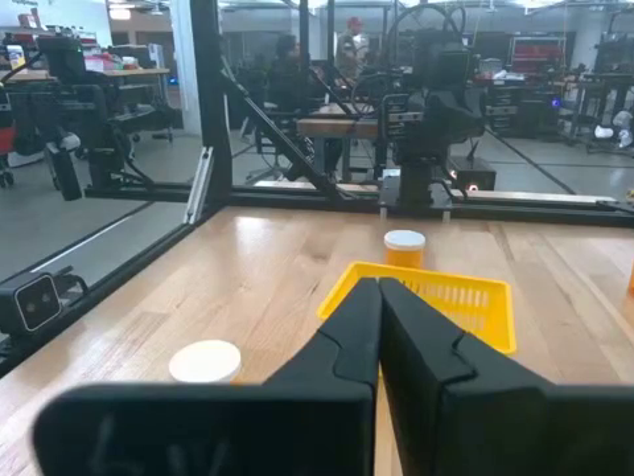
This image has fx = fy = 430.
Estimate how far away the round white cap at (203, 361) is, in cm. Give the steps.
Physical size: about 4.6 cm
Edges: (171, 361), (241, 361)
Size in the image = 241 - 171 = 70 px
Depth = focal length * physical size / size in the image = 430 * 4.6 / 70 = 28.3 cm
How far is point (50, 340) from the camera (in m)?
0.414
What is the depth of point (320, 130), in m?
1.864
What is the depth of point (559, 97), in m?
4.044
